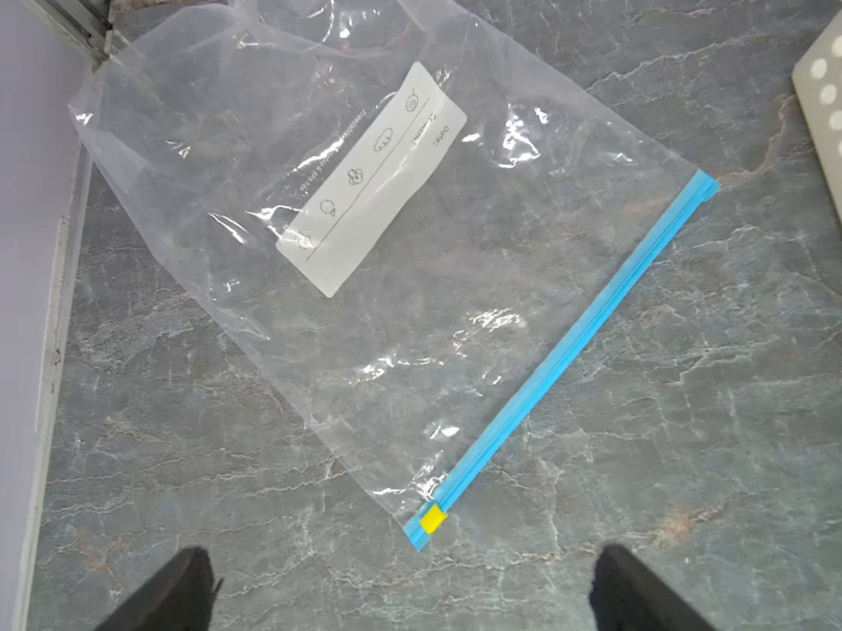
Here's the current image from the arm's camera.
(1) Which side would I find the blue zipper strip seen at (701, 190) on relative to my fingers, left or right?
A) left B) right
Solution: B
(2) How far is it, along the gripper's heading, from the fingertips to the blue zipper strip?
A) 198 mm B) 389 mm
Solution: A
(3) Does the extended centerline of the gripper come within 20 mm of the bag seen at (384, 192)?
A) Yes B) No
Solution: B
(4) How far is the bag from where the picture was taken?
A) 1065 mm B) 695 mm C) 296 mm D) 454 mm
Solution: C
